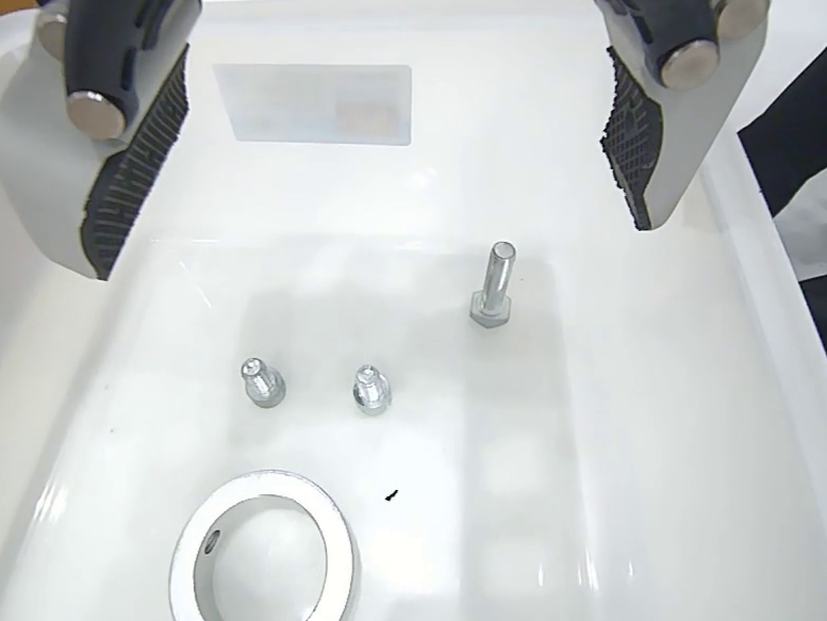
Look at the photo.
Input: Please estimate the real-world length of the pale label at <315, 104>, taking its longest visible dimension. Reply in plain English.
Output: Physically, the pale label at <315, 104> is about 6.2 centimeters in length.
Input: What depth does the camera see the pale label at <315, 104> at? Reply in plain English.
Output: The scene depth at the pale label at <315, 104> is 16.3 centimeters.
